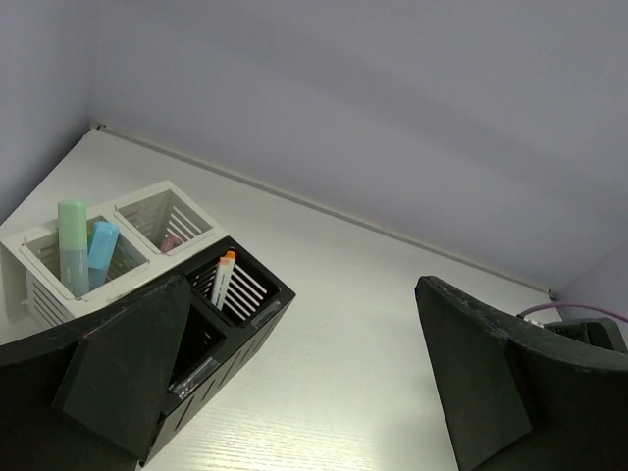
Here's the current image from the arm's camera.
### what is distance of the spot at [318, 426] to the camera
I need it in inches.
Approximately 18.6 in.

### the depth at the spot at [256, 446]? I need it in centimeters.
The depth is 42.4 cm.

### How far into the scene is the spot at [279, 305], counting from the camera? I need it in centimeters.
About 41.1 cm.

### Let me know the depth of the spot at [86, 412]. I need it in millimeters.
Estimated at 85 mm.

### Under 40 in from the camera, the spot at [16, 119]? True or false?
true

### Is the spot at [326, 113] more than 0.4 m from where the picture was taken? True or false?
true

